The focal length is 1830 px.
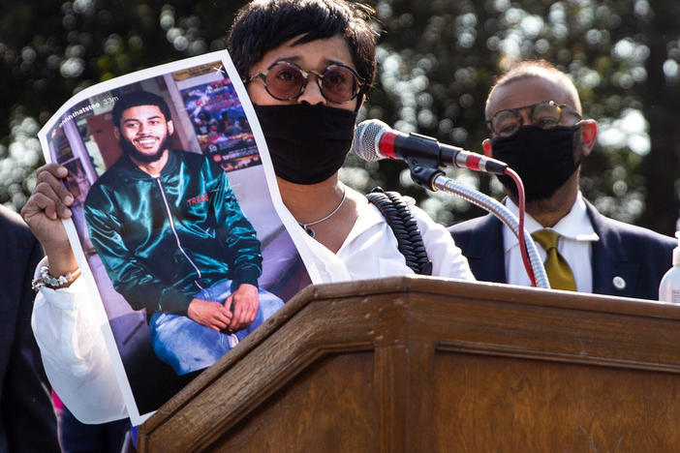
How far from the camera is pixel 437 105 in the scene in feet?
87.3

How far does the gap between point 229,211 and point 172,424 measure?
0.83 meters

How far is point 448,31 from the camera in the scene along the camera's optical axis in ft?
87.7

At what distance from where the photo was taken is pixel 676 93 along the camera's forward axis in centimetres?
2612

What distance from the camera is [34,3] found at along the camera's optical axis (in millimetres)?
24782

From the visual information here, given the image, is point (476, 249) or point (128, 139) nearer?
point (128, 139)

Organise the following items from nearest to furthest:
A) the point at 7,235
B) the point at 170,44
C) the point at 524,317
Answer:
the point at 524,317, the point at 7,235, the point at 170,44

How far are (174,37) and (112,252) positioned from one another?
2161 cm

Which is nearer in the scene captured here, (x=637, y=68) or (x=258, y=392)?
(x=258, y=392)

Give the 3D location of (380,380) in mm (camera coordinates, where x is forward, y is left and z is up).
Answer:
(2718, -60, -229)

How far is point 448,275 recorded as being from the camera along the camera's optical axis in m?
4.66

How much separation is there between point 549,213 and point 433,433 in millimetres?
5463

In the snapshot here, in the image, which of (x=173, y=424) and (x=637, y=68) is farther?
(x=637, y=68)

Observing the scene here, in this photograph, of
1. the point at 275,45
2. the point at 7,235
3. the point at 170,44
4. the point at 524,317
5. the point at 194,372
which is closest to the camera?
the point at 524,317

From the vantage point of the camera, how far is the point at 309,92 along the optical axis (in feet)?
15.3

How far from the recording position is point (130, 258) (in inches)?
147

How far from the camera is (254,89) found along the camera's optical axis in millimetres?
4767

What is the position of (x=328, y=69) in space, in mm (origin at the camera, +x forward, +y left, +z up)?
(4662, 28, 400)

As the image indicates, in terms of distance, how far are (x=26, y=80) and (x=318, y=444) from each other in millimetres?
22759

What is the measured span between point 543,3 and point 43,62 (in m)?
7.70

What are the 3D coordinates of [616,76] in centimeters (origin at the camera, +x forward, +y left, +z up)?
(2750, -415, 225)

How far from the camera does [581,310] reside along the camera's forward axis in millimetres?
2908

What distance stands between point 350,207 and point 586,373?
211 cm
